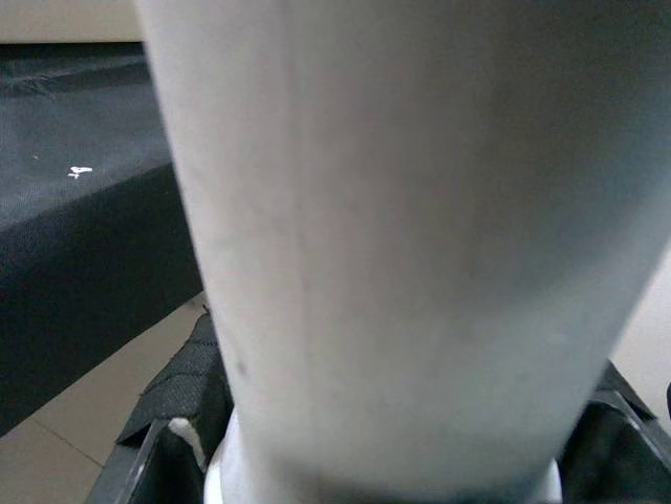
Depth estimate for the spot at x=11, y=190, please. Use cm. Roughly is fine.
15cm from the camera.
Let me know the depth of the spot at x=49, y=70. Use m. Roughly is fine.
About 0.20m from the camera.
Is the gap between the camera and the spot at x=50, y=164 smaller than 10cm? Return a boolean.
False
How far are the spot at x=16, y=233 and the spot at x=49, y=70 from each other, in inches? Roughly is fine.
Best guess: 4in.
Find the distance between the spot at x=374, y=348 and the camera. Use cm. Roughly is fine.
It's roughly 5cm from the lens.
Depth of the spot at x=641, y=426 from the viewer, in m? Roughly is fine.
The spot at x=641, y=426 sits about 0.06m away.
